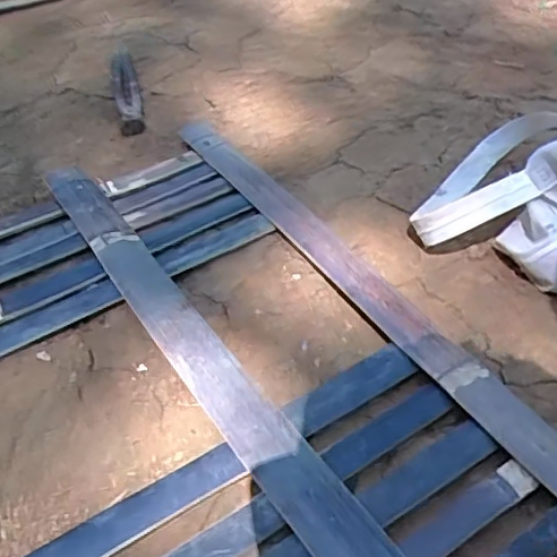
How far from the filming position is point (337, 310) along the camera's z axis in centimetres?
62.9

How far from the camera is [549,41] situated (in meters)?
0.976

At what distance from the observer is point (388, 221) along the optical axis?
71.1cm

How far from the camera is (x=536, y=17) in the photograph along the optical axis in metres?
1.026

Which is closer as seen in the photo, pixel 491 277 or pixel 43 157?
pixel 491 277

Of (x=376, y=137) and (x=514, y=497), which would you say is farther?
(x=376, y=137)

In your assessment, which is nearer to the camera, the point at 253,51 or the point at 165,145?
the point at 165,145

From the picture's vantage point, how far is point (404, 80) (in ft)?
2.972

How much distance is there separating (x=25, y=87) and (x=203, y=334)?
1.842 ft

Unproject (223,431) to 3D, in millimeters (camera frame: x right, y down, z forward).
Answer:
(-40, 113, 513)

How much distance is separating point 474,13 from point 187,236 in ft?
2.050

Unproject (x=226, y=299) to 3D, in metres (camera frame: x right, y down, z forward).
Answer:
(-0.047, 0.019, 0.642)

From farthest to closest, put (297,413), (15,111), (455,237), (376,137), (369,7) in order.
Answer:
(369,7)
(15,111)
(376,137)
(455,237)
(297,413)

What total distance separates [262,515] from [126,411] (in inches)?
5.74

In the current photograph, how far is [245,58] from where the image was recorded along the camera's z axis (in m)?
0.988

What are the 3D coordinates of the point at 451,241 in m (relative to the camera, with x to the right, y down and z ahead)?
(0.165, -0.035, 0.663)

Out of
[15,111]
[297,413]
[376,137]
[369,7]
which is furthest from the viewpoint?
[369,7]

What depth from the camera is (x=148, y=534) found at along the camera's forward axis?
47.4 centimetres

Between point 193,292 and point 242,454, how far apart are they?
19.3 centimetres

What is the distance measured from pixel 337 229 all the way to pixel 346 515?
315 mm

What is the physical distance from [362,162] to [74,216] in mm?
322

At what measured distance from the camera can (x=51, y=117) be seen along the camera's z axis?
2.971 feet

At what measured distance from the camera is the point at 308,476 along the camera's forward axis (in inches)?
19.03
